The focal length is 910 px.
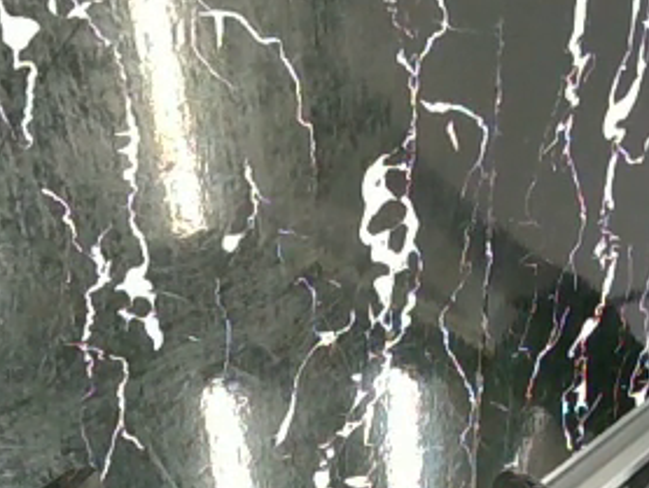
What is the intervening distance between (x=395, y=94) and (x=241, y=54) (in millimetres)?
60

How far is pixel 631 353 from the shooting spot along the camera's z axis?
1.507 ft

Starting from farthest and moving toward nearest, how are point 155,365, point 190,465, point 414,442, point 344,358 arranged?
point 414,442
point 344,358
point 190,465
point 155,365

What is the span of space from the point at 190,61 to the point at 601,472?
353 millimetres

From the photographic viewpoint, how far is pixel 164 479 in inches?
10.61

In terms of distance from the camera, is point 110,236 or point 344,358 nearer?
point 110,236

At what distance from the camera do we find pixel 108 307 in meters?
0.236

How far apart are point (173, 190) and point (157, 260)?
19 mm

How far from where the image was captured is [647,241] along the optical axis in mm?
428

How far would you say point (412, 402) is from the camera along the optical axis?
343mm

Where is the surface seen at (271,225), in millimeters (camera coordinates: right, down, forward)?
(-15, -5, 266)

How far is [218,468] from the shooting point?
11.13 inches

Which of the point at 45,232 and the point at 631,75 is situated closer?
the point at 45,232

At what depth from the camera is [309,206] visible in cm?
27.3

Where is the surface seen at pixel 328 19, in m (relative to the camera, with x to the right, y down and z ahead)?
(0.001, -0.060, 0.256)

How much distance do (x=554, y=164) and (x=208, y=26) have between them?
0.558 feet

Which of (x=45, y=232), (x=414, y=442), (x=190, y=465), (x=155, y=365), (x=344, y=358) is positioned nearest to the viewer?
(x=45, y=232)

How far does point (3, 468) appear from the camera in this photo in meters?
0.229

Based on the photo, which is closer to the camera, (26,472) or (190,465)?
(26,472)

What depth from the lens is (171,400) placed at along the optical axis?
26.1 centimetres

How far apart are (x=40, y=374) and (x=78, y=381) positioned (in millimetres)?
12

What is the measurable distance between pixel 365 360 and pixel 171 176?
111 millimetres

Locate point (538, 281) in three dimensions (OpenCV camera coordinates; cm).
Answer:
(8.7, 1.6, 37.3)
